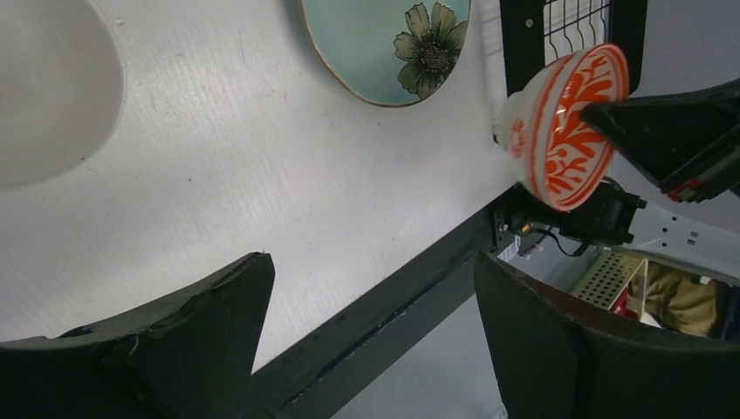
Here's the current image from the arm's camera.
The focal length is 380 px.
With x forward, y left, z up as the camera axes, give the position of the flower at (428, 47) relative to the gripper's fingertips in centimeters. -> (23.6, -5.5, 18.8)
